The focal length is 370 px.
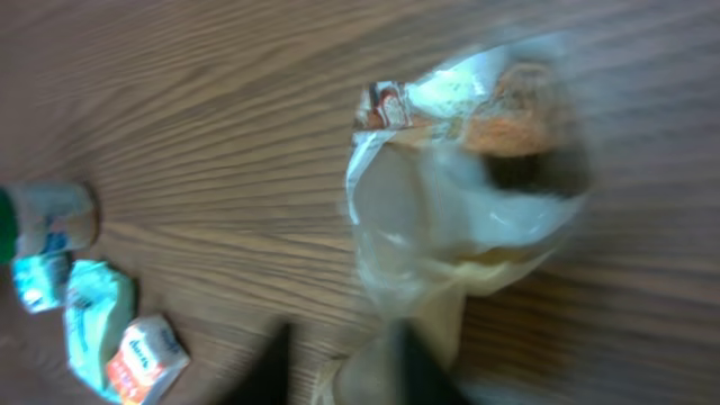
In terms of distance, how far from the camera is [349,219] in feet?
0.69

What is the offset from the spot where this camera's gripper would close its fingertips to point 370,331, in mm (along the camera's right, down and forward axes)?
(8, 40, 116)

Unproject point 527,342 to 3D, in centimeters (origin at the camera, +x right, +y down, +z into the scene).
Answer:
(8.0, 6.6, 17.0)

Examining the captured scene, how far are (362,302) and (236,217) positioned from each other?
0.357 ft

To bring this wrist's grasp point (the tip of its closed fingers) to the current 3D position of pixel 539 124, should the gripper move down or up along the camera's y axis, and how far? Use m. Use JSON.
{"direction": "up", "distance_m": 0.068}

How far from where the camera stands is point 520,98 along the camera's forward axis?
157mm

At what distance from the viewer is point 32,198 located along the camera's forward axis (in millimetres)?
302

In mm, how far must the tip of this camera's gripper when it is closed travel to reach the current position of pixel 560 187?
115

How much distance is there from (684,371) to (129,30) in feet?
1.34

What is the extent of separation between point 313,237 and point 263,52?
122 millimetres

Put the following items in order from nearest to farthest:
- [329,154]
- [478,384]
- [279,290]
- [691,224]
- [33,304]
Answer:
[691,224] < [478,384] < [329,154] < [279,290] < [33,304]

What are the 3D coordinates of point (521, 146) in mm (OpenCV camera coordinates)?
(71, -23, 157)

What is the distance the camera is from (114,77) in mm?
314

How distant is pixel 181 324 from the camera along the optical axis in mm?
299

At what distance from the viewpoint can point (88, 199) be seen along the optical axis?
0.34 metres

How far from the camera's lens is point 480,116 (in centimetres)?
16.0

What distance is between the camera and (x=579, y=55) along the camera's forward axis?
150 mm

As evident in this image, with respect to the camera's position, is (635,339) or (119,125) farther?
(119,125)

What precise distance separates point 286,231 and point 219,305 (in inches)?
3.58

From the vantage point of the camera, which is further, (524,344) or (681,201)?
(524,344)

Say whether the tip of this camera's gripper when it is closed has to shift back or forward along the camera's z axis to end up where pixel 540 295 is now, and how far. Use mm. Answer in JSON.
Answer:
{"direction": "forward", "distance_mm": 71}

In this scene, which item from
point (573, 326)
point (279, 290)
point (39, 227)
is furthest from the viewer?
point (39, 227)

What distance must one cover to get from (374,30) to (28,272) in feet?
1.35

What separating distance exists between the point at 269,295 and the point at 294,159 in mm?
95

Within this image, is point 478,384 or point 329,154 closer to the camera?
point 478,384

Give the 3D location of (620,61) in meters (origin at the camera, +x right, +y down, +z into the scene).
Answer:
(0.105, -0.056, 0.144)

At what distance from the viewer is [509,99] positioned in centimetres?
15.8
